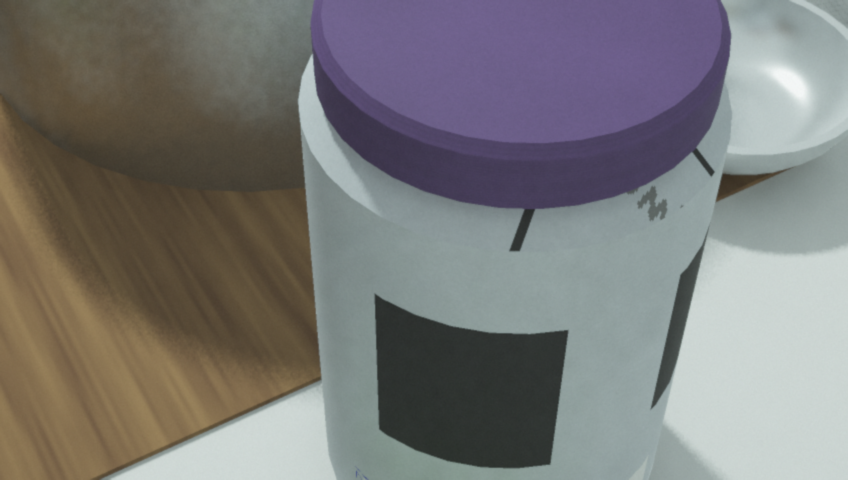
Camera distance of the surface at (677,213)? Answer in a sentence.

In this image, the depth of the surface at (677,213) is roughly 22.8 cm.

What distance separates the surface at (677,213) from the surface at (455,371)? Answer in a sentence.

The distance separating the surface at (677,213) and the surface at (455,371) is roughly 5.2 cm.

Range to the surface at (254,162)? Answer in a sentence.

The distance between the lens and the surface at (254,162) is 38.2 cm.

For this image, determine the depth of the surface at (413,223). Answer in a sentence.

The surface at (413,223) appears at a camera distance of 22.3 cm.

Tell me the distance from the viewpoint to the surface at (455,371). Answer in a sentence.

From the viewpoint of this photo, the surface at (455,371) is 24.6 cm away.

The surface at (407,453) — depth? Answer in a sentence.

Measured from the camera, the surface at (407,453) is 27.3 cm away.

